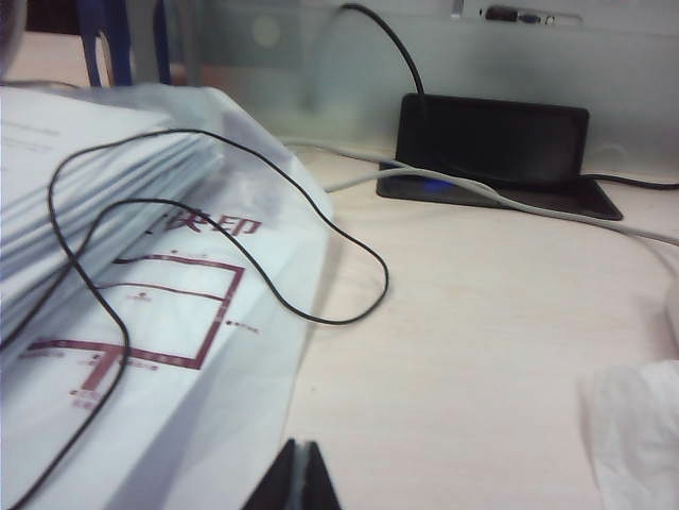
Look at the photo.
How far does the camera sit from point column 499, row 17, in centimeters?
69 cm

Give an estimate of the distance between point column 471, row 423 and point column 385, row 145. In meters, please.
0.45 m

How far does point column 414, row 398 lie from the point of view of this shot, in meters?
0.29 m

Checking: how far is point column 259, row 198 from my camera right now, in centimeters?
43 cm

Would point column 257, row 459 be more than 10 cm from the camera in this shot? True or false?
True

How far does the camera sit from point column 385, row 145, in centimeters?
65 cm

